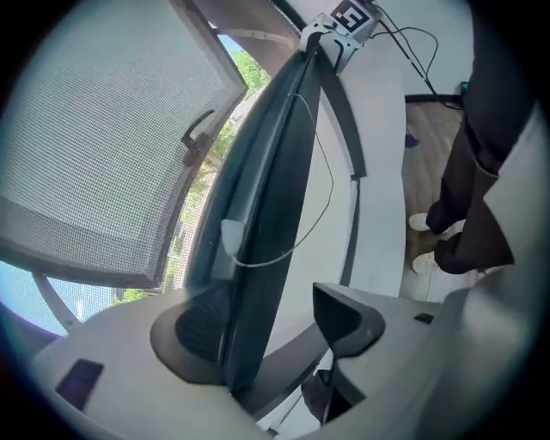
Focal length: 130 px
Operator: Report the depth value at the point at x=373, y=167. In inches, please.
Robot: 30.1 in
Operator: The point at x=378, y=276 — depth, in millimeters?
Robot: 625 mm
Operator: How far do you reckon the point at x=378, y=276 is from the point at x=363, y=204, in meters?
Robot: 0.474 m
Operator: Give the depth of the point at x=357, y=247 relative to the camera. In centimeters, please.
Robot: 73.8 cm
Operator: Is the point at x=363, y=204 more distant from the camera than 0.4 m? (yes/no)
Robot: yes
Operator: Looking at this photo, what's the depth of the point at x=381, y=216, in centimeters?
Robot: 71.5 cm
